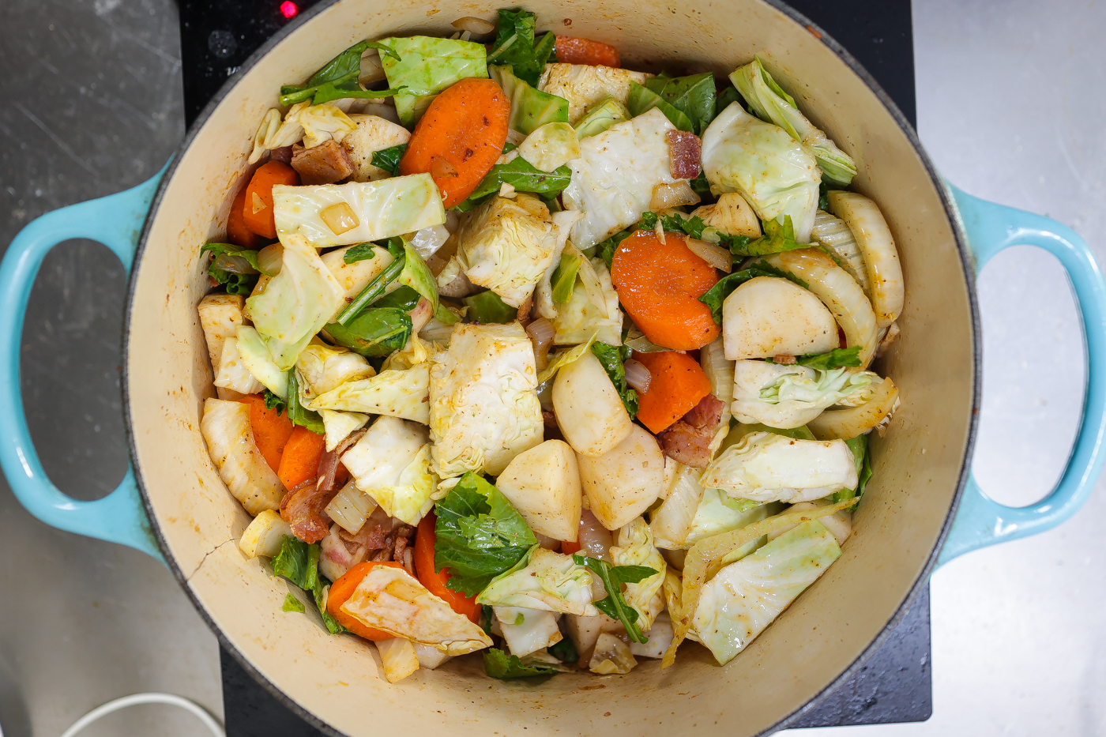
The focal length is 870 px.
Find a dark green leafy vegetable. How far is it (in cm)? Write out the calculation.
Location: (478, 535)
Edges: (473, 595), (481, 477)
Apparent span = sqrt((481 - 473)**2 + (595 - 477)**2) = 118 px
Actual span ~ 4.0 cm
Distance from the camera = focal length * actual span / apparent span = 870 * 4.0 / 118 = 29.5 cm
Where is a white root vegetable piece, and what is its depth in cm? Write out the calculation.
Location: (873, 253)
Edges: (851, 192), (897, 317)
Apparent span = sqrt((897 - 851)**2 + (317 - 192)**2) = 133 px
Actual span ~ 4.3 cm
Distance from the camera = focal length * actual span / apparent span = 870 * 4.3 / 133 = 28.1 cm
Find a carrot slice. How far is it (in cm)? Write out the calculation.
Location: (459, 137)
Edges: (434, 182), (494, 80)
Apparent span = sqrt((494 - 434)**2 + (182 - 80)**2) = 118 px
Actual span ~ 3.9 cm
Distance from the camera = focal length * actual span / apparent span = 870 * 3.9 / 118 = 28.8 cm
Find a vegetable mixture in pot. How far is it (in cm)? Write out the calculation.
Location: (547, 352)
Edges: (199, 308), (896, 396)
Apparent span = sqrt((896 - 199)**2 + (396 - 308)**2) = 703 px
Actual span ~ 23.6 cm
Distance from the camera = focal length * actual span / apparent span = 870 * 23.6 / 703 = 29.2 cm
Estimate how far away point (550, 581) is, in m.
0.292
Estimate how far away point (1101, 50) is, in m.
0.393
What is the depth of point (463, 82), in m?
0.283
